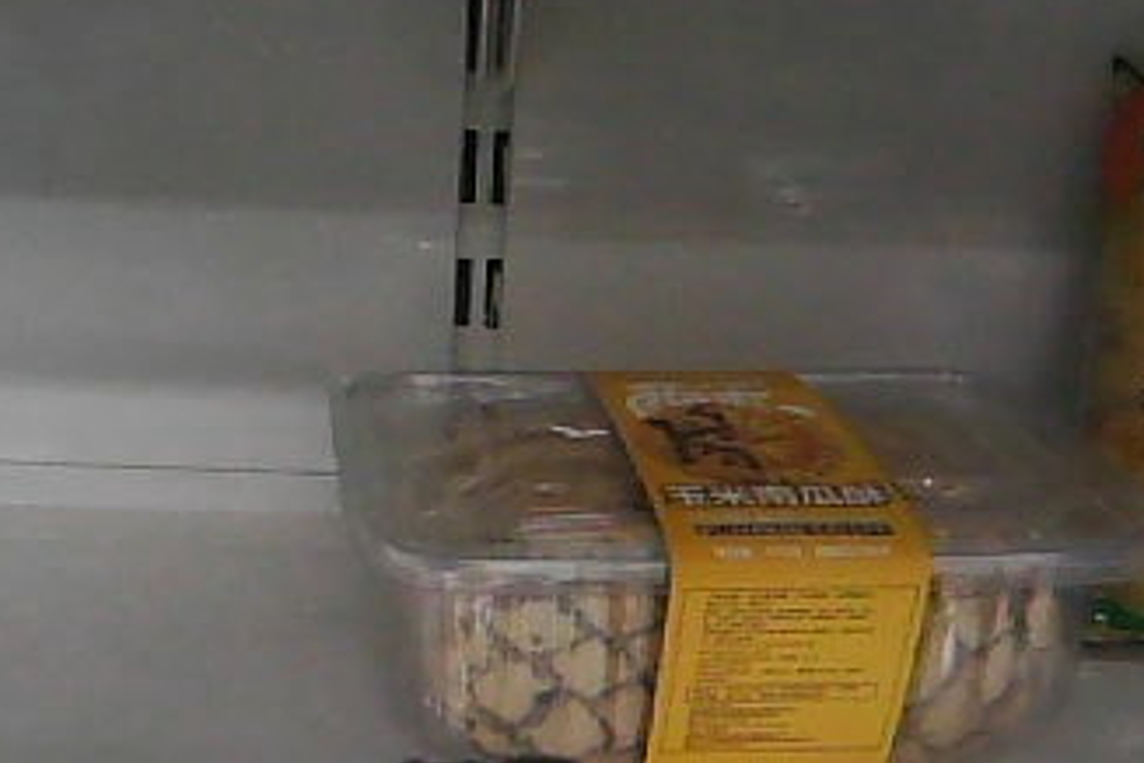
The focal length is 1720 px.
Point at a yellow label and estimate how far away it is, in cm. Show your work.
Location: (792, 544)
Opposite edges: (672, 587), (929, 558)
Apparent span = √((929 - 672)² + (587 - 558)²) = 259 px
Physical span ≈ 7.3 cm
Distance = focal length · physical span / apparent span = 1720 · 7.3 / 259 = 48.5 cm
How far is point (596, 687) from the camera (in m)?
0.495
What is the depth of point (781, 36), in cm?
62.9
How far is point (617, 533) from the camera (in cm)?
49.1
